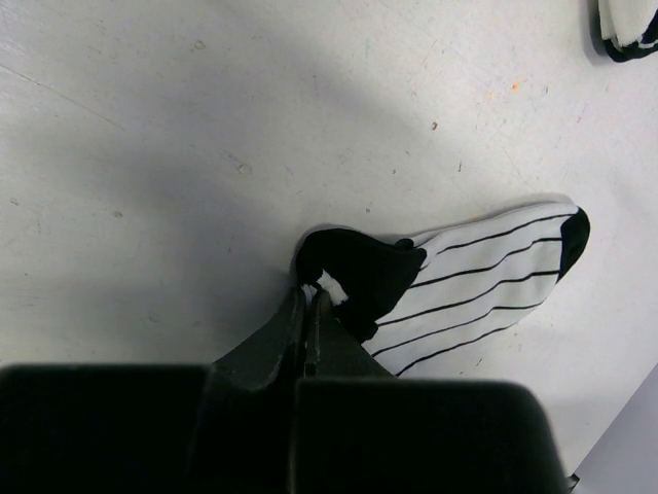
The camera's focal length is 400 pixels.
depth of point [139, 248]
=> 4.5 inches
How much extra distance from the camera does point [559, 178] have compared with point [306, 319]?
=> 3.7 inches
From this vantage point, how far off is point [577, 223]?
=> 8.9 inches
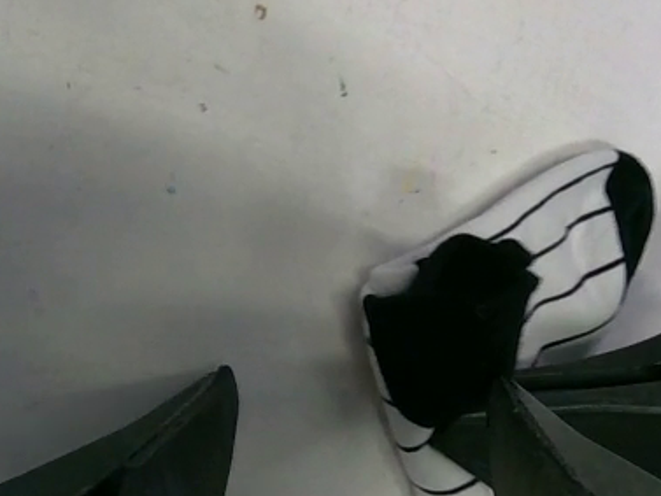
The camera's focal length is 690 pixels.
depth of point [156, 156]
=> 5.3 inches
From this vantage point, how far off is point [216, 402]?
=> 5.2 inches
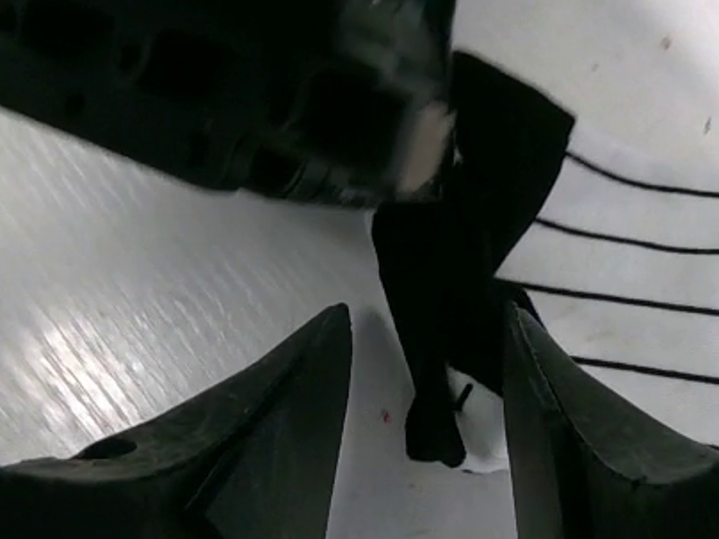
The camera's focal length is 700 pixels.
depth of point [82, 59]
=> 3.3 inches
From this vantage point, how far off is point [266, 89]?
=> 2.7 inches
